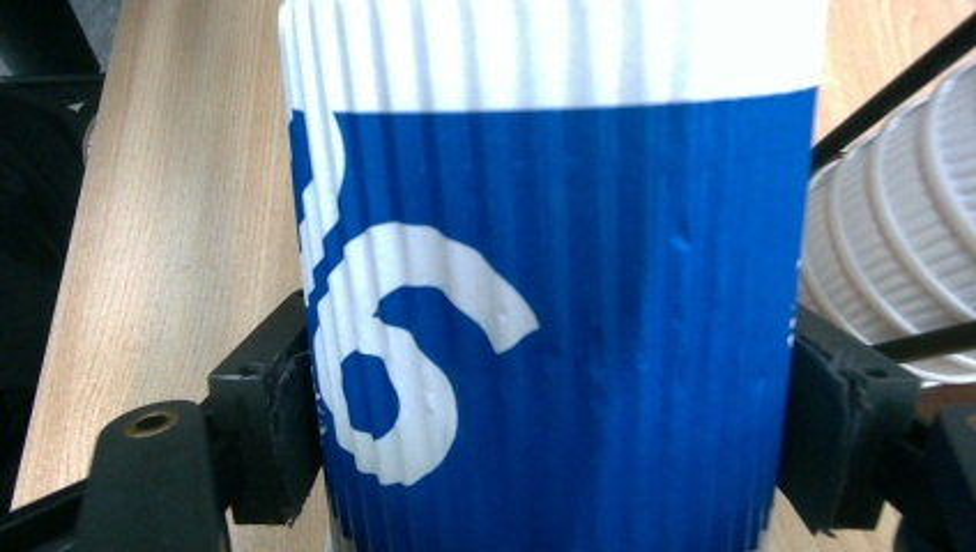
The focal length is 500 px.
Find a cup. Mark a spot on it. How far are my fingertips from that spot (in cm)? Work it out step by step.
Where the fingertips would meet: pixel (526, 304), depth ≈ 11.2 cm
Cup: pixel (553, 265), depth ≈ 4.9 cm
Ahead = object depth - fingertip depth = 4.9 - 11.2 = -6.3 cm
Right of the fingertips ≈ -0.2 cm
Down from the fingertips ≈ -0.7 cm
Total distance = sqrt(ahead^2 + right^2 + down^2) = sqrt((-6.3)^2 + (-0.2)^2 + (-0.7)^2) = 6.3 cm
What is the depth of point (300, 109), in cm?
5.6
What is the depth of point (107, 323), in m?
0.150
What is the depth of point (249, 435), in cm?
6.7
